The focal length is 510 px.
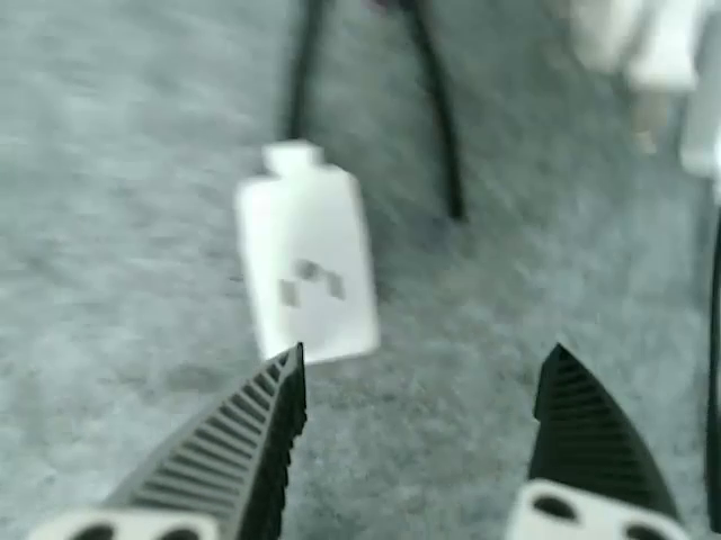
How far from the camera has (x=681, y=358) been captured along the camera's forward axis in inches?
5.66

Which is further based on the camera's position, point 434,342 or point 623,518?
point 434,342

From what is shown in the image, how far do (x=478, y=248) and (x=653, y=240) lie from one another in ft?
0.145

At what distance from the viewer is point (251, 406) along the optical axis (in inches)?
3.74

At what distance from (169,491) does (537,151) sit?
0.356 feet

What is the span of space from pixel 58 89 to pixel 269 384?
0.086 meters

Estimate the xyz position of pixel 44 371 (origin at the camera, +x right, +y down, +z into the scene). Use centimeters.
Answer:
(-8.5, 3.0, 14.4)

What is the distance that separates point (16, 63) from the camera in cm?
12.0

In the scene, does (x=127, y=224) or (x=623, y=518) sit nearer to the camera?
(x=623, y=518)

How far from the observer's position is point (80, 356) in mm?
142

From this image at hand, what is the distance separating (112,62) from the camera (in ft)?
0.394

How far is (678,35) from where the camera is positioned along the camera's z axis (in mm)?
106

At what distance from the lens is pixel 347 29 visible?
0.119m

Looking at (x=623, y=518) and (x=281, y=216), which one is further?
(x=281, y=216)

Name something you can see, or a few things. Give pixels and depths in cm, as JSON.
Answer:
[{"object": "white outlet socket", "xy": [306, 281], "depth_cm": 13.1}]

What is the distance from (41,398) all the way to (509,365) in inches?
5.28

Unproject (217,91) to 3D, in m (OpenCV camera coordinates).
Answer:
(-0.031, -0.042, 0.123)

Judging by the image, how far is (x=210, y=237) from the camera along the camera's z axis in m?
0.133
